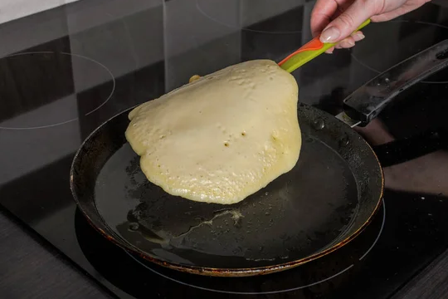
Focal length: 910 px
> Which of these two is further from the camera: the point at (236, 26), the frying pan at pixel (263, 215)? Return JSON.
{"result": "point at (236, 26)"}
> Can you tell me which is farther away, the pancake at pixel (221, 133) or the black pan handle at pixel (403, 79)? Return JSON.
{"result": "black pan handle"}
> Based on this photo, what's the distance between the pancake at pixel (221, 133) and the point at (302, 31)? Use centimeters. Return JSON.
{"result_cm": 32.3}
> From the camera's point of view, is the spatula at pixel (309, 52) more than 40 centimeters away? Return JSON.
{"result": true}
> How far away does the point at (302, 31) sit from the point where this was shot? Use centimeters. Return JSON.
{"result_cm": 97.2}
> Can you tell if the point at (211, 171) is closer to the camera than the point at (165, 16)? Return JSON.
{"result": true}
